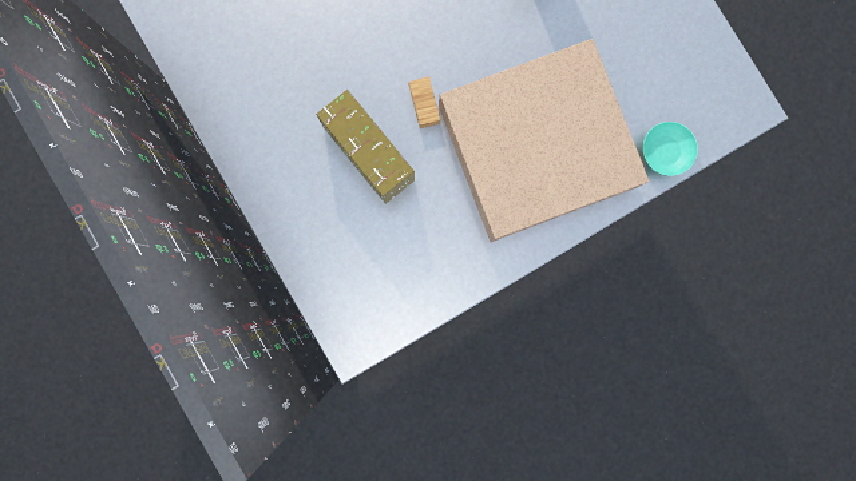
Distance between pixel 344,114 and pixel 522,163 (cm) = 26.8
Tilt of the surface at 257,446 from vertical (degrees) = 0
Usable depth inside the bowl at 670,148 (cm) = 2.0
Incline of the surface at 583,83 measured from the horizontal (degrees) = 0
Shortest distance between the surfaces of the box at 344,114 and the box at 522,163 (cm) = 7.6
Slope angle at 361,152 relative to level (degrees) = 1
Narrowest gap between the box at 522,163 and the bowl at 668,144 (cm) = 2.3
